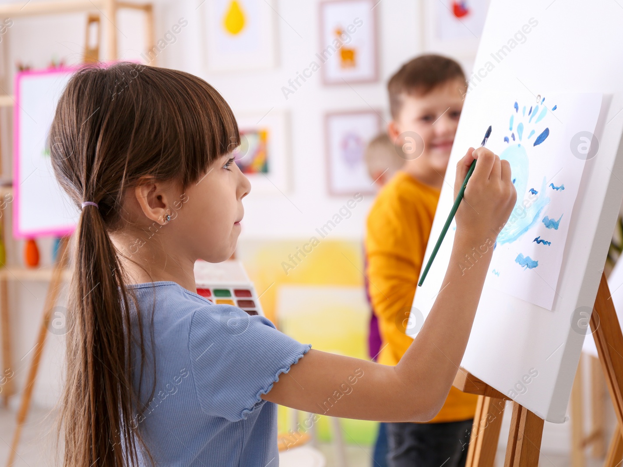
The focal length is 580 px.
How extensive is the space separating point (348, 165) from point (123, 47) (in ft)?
4.30

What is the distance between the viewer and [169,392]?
687mm

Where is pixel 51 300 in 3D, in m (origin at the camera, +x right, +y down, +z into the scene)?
(-1.06, 0.28, 2.40)

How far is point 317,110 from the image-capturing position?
2769 millimetres

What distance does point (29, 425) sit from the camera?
2905 millimetres

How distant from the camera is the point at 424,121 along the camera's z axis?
146cm

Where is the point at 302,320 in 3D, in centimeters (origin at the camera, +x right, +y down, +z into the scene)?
(-4, 41, 275)

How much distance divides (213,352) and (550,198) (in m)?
0.49

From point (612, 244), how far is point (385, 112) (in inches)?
43.6

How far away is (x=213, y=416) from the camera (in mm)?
691

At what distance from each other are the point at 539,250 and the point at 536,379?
0.56 ft

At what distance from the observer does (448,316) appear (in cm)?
68

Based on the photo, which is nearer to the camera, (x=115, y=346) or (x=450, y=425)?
(x=115, y=346)

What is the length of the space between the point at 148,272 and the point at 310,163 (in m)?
2.10

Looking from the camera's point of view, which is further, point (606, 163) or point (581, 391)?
point (581, 391)

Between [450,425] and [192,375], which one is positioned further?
[450,425]

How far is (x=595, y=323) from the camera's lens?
74cm

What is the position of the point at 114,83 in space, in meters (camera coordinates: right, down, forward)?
(-0.25, -0.19, 0.74)

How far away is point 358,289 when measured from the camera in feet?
8.82

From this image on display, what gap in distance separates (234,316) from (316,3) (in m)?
2.33

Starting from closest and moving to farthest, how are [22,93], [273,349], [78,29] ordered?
1. [273,349]
2. [22,93]
3. [78,29]

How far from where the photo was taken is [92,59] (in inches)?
36.5

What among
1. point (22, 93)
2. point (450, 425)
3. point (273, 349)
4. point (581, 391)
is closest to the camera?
point (273, 349)
